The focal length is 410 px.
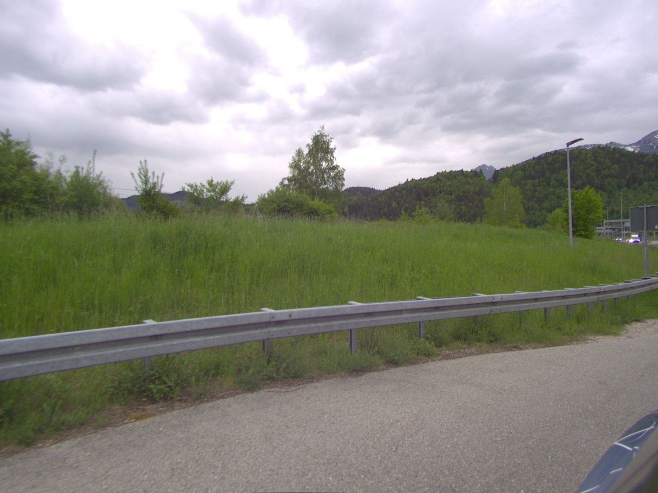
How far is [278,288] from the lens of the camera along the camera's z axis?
7.75 metres

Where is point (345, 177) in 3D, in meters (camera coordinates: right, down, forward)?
(1.70, -6.87, 42.57)

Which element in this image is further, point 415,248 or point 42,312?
point 415,248

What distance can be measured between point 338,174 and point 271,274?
3558cm

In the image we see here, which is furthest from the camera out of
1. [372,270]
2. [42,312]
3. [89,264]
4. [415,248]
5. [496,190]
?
[496,190]

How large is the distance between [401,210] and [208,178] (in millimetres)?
25851

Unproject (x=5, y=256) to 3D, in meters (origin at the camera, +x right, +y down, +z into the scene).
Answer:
(-4.90, 0.15, 5.85)

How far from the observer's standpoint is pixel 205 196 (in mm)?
16245

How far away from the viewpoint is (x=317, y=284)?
8.21 m

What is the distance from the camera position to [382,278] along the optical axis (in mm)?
9345

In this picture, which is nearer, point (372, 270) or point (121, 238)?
point (121, 238)

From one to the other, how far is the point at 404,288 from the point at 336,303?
6.60 feet

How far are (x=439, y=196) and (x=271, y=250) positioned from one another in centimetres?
3470

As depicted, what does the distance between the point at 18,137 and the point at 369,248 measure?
1170 centimetres

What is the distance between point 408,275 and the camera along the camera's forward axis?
983 cm

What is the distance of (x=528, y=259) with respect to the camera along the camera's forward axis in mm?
14375

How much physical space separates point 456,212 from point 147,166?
30.6 metres

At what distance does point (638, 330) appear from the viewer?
8252 mm

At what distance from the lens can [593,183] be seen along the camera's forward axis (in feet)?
151

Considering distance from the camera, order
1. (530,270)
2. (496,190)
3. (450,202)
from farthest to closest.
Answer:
1. (496,190)
2. (450,202)
3. (530,270)

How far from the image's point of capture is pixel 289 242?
9730mm

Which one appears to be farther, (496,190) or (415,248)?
(496,190)

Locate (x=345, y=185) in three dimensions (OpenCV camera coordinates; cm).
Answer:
(168, -618, 4318)
